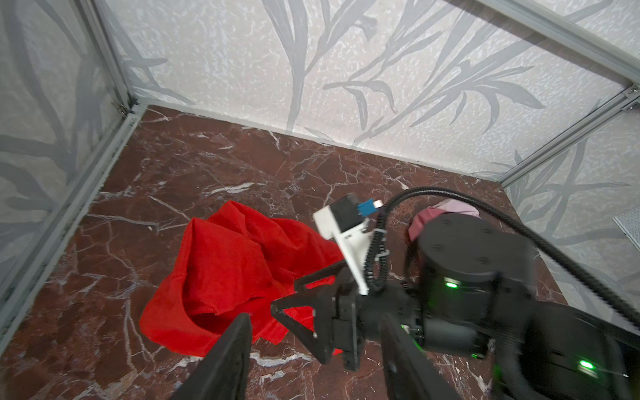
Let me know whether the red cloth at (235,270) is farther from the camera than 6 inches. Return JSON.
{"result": true}
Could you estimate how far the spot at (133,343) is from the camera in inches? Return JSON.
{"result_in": 12.1}
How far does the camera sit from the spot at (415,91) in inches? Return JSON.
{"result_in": 22.5}
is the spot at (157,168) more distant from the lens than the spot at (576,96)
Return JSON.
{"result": false}
